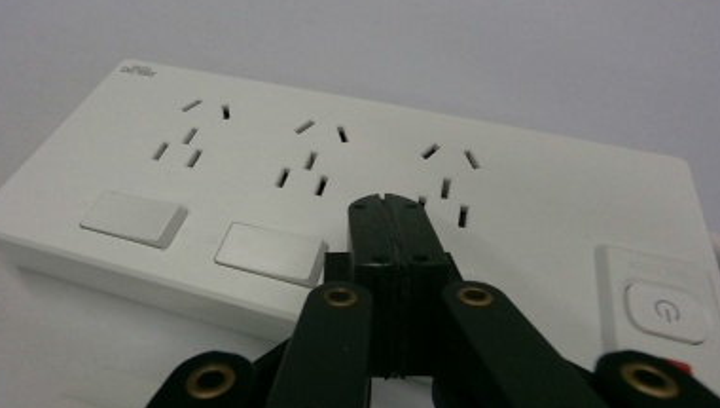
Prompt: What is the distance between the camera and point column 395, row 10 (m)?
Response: about 0.232 m

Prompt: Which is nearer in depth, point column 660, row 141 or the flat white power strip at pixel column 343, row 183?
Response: the flat white power strip at pixel column 343, row 183

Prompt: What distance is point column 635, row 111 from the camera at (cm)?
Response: about 18.6 cm

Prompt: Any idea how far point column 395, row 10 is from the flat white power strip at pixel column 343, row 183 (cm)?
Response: about 14.7 cm

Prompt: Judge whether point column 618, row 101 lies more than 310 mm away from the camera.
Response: nope

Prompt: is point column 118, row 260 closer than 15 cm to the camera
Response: yep

